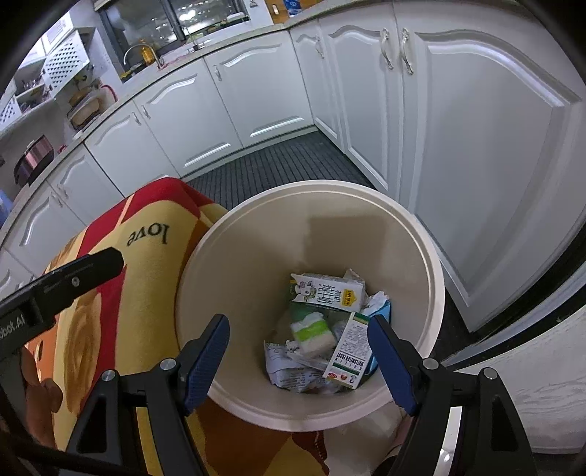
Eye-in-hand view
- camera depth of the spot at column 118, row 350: 0.122 meters
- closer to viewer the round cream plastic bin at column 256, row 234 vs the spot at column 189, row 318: the spot at column 189, row 318
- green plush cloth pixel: green plush cloth not visible
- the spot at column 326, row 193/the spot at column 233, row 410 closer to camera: the spot at column 233, row 410
